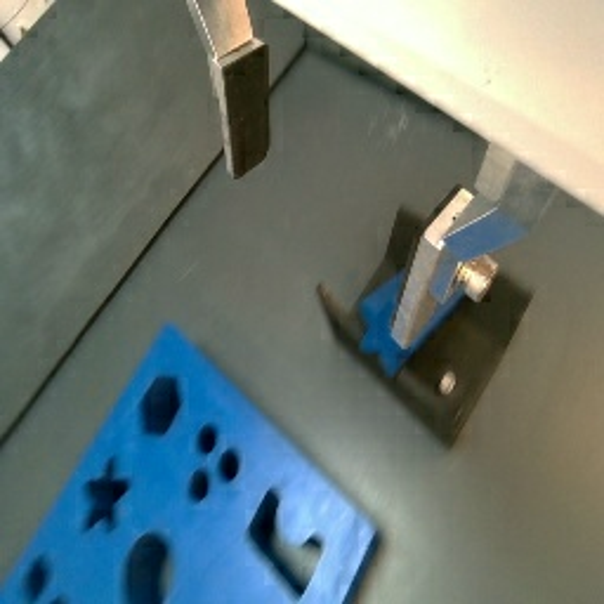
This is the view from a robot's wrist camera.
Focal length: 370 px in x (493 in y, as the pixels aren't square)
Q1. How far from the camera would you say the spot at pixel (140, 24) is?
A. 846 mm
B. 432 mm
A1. B

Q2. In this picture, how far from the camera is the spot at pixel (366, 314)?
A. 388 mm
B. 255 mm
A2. B

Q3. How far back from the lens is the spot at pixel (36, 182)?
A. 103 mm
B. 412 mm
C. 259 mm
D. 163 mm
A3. B

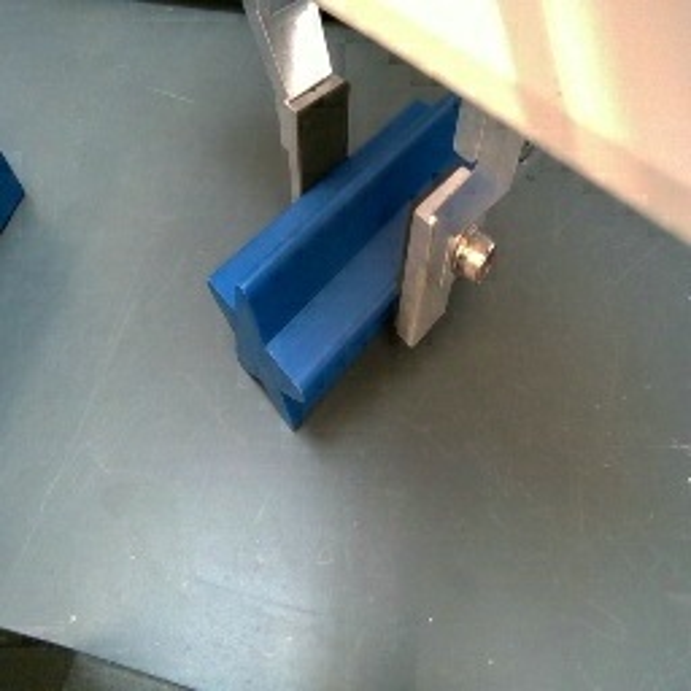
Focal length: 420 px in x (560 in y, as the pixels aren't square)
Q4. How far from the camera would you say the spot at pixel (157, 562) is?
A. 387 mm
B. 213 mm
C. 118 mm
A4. C

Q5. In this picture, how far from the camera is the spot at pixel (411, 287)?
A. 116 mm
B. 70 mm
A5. A

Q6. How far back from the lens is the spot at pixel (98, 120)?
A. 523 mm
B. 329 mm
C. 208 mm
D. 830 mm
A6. C

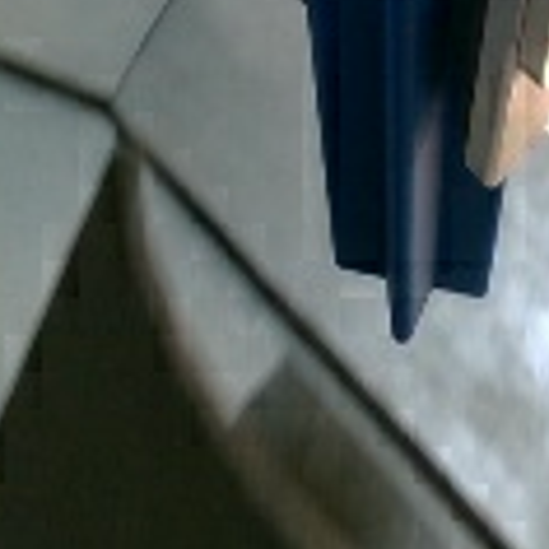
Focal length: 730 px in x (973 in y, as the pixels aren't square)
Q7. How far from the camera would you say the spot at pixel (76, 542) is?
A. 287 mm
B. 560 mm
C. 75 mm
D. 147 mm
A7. D

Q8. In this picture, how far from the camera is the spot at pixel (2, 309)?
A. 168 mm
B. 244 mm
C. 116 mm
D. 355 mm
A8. B

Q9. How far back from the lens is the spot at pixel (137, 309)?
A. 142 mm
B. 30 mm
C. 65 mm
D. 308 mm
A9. A

